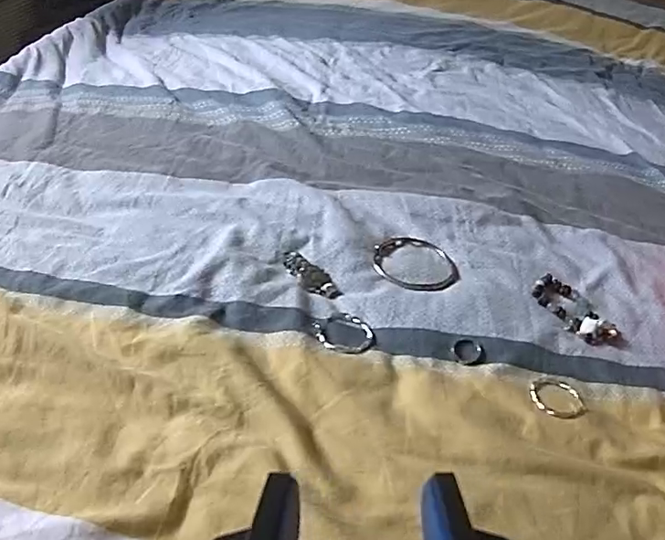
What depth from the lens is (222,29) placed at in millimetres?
1091

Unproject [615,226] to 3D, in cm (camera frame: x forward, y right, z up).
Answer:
(54.6, 30.0, 5.4)

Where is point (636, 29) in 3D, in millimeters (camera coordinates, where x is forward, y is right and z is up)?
(1347, 853, 724)

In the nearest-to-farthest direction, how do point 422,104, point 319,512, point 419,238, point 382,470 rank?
point 319,512 → point 382,470 → point 419,238 → point 422,104

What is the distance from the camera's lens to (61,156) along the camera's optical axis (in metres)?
0.601

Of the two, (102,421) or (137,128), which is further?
(137,128)

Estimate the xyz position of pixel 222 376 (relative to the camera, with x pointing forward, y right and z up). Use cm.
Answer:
(35.8, -7.2, -6.9)

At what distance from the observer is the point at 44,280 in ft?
1.389

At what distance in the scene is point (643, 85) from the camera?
1076mm

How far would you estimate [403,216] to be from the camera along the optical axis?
1.712 ft

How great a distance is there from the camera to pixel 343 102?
75.7 cm

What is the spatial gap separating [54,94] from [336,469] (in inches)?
29.16

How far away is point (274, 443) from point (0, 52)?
1829mm

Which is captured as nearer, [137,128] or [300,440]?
[300,440]

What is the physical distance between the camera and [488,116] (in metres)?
0.771

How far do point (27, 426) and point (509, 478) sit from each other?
30.6cm

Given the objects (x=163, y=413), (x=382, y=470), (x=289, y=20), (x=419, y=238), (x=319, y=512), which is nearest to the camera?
(x=319, y=512)

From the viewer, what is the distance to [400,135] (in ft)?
2.225

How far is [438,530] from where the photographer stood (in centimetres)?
9.5

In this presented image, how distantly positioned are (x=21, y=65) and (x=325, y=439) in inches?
35.18

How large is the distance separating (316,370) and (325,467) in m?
0.078

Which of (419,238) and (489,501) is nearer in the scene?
(489,501)

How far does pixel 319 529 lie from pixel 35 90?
0.810m
